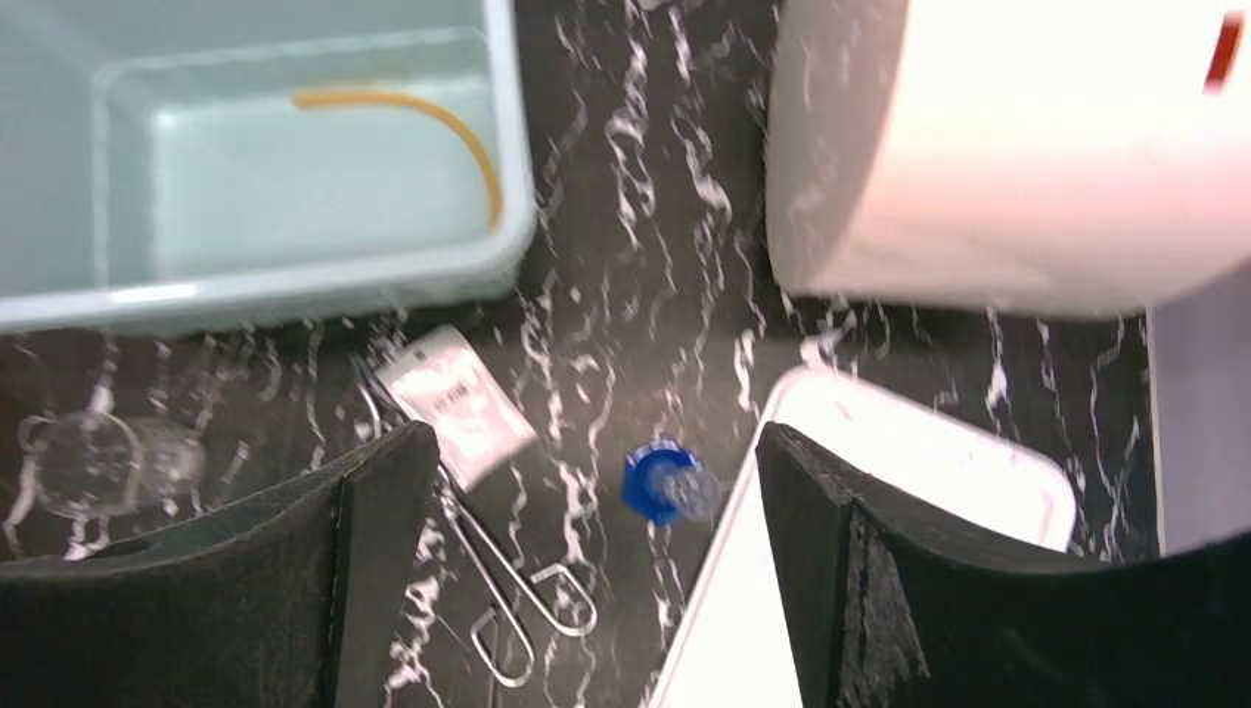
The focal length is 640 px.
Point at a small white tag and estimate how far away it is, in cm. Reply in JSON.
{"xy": [440, 384], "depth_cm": 41.5}
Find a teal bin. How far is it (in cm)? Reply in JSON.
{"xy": [232, 198], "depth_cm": 43.8}
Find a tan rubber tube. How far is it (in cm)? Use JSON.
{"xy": [353, 96], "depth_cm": 44.4}
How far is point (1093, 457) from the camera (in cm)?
43.7
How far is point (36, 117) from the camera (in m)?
0.372
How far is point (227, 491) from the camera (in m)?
0.413
